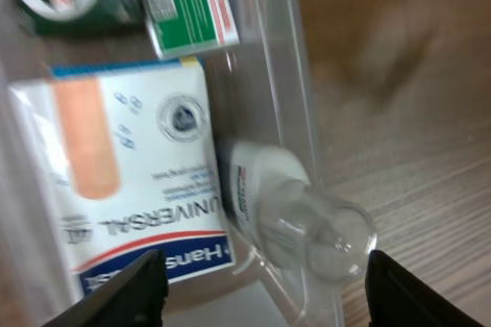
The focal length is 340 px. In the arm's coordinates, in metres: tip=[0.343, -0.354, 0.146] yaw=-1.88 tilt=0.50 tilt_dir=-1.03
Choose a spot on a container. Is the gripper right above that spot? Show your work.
Container: pixel (258, 298)
Where the gripper would land: (213, 201)
Error right in the picture ≈ 0.050 m
Error up in the picture ≈ -0.103 m
Picture right, in the arm's axes = (cos(yaw), sin(yaw)) = (cos(-1.88), sin(-1.88)) = (-0.304, -0.953)
Picture up, in the arm's axes = (-sin(yaw), cos(yaw)) = (0.953, -0.304)
Move = error right * picture right + error up * picture up = 0.050 * (-0.304, -0.953) + (-0.103) * (0.953, -0.304) = (-0.113, -0.016) m
Target = tip + move = (0.343, -0.354) + (-0.113, -0.016) = (0.230, -0.370) m
Distance to move = sqrt((-0.113)^2 + (-0.016)^2) = 0.114 m
Lined up (within 0.02 m)? 0.114 >= 0.02, so no
